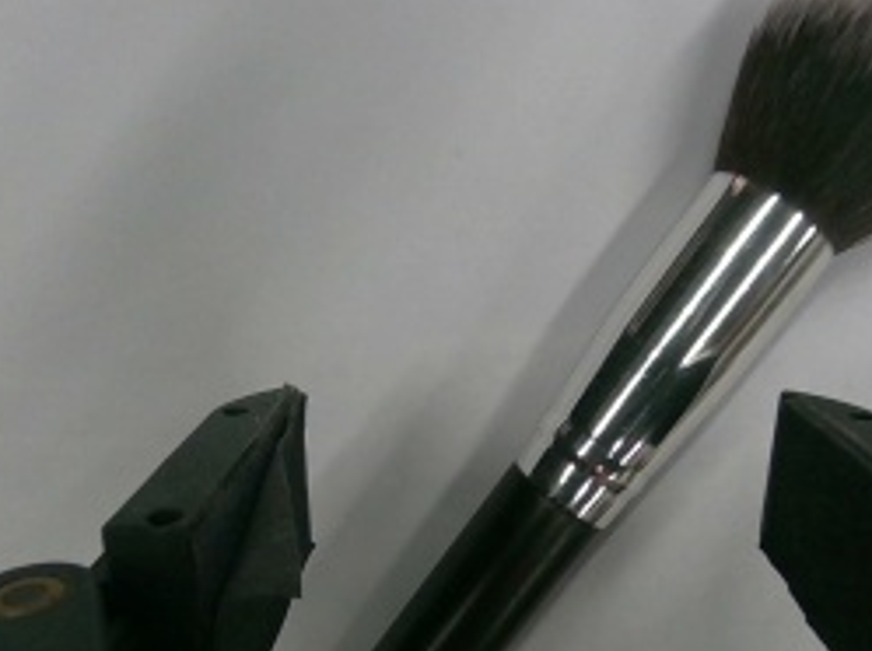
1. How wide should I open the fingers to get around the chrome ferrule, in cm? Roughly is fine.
2
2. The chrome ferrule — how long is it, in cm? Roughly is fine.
5
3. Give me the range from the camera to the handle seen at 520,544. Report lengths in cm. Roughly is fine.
11
